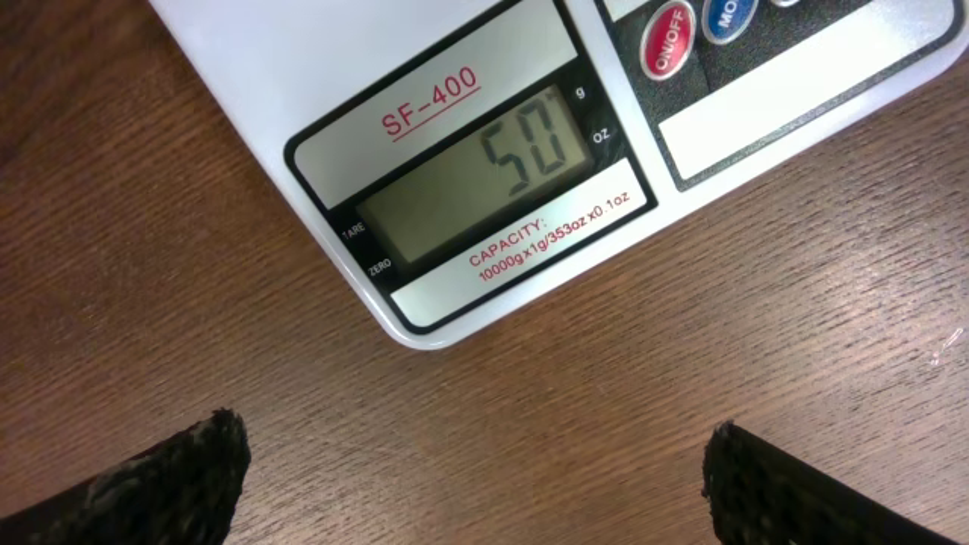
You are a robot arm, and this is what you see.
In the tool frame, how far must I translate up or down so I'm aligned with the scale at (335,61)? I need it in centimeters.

Up by 6.7 centimeters.

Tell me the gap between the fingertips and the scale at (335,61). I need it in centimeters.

8.4 centimeters.

